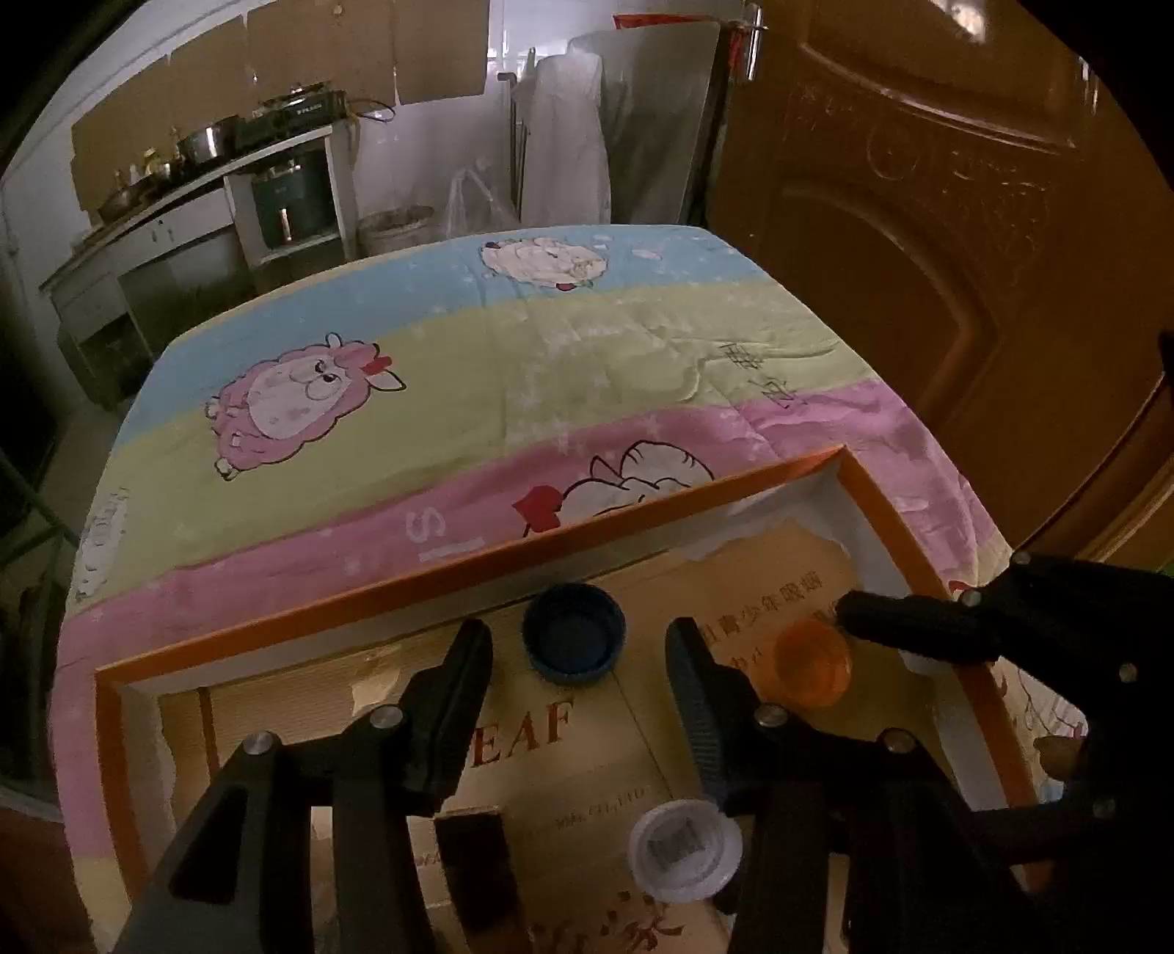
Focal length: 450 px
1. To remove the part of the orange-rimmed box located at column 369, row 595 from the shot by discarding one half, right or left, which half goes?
left
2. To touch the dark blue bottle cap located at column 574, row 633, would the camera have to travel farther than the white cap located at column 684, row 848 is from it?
yes
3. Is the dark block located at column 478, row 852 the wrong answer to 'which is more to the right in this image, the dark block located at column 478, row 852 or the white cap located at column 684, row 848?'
yes
